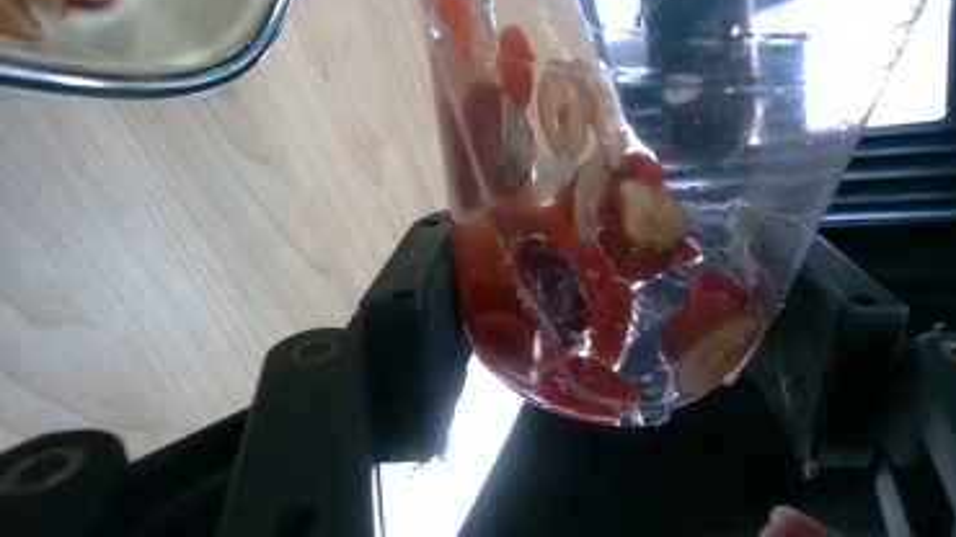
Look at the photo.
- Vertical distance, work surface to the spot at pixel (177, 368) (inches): 0.0
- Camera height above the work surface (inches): 8.9
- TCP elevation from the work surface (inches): 7.4
